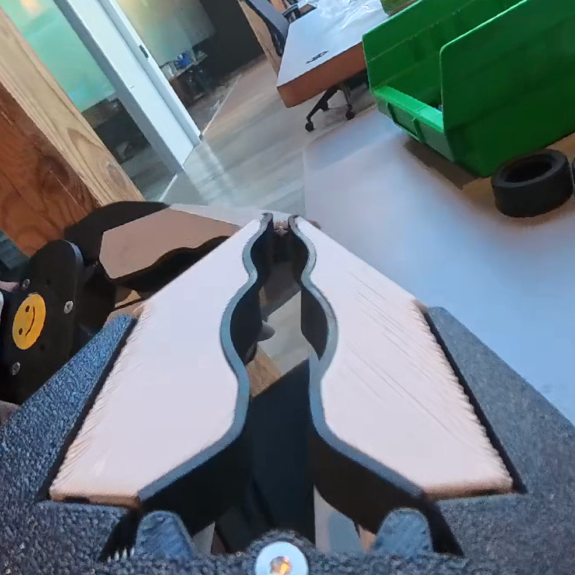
**Question:** Need the camera-distance difference: the point at 470,52 minus the point at 565,346.
**Answer:** About 0.077 m.

**Question:** Say whether the point at 404,161 is located less than 0.2 m from the camera that shot this. (Y/N)
**Answer:** N.

**Question:** What's the camera's distance to the point at 213,261?
**Answer:** About 0.111 m.

**Question:** Are the camera and the point at 269,132 more than 10 m apart? (Y/N)
**Answer:** N.

**Question:** Figure out the depth difference between the point at 155,145 and the closer point at 47,329
**Answer:** About 4.313 m.

**Question:** Can you estimate how far the point at 470,52 is from the point at 213,261?
**Answer:** About 0.260 m.

